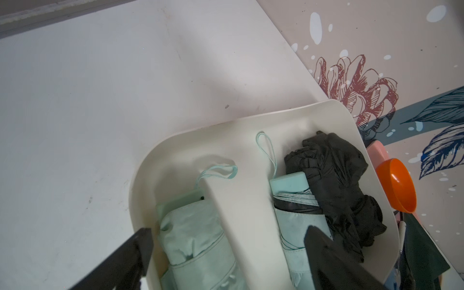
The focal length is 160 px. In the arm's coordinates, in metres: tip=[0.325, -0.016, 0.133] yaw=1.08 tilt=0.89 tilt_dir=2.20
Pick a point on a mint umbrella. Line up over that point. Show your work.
Mint umbrella: at (195, 241)
Where the gripper would land: (193, 219)
Gap right in the picture ≈ 0.002 m
Gap up in the picture ≈ -0.016 m
Picture right, in the arm's axes = (cos(yaw), sin(yaw)) = (cos(1.08), sin(1.08)) = (0.471, 0.882)
Picture up, in the arm's axes = (-sin(yaw), cos(yaw)) = (-0.882, 0.471)
Move = gap right * picture right + gap up * picture up = 0.002 * (0.471, 0.882) + (-0.016) * (-0.882, 0.471) = (0.015, -0.006) m
Goal = tip + move = (0.325, -0.016) + (0.015, -0.006) = (0.340, -0.022) m
Distance to move = sqrt(0.015^2 + (-0.006)^2) = 0.016 m
Already lined up (within 0.02 m)? 0.016 < 0.02, so yes
